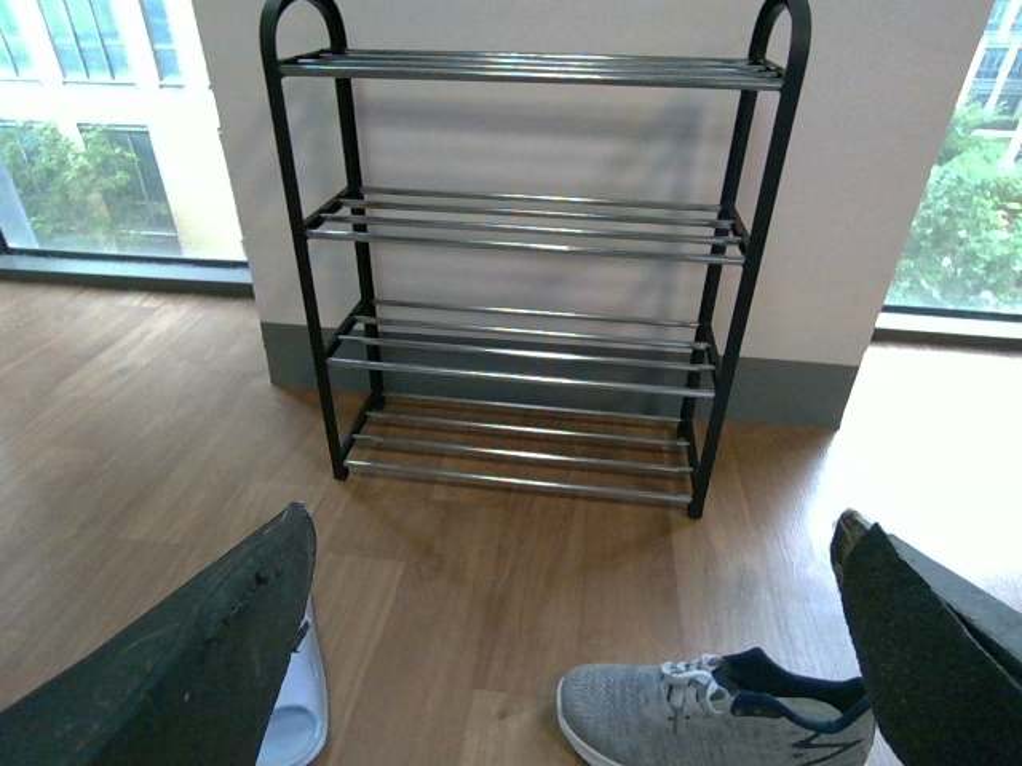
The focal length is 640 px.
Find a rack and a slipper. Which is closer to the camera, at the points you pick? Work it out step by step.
Rack: pixel (508, 439), depth ≈ 93.7 cm
Slipper: pixel (296, 730), depth ≈ 54.8 cm
Comparison: 54.8 < 93.7
Closer: slipper
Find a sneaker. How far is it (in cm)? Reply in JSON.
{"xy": [722, 710], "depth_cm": 48.5}
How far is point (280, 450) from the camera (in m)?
0.912
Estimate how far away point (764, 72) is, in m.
0.555
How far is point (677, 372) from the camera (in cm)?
95.8
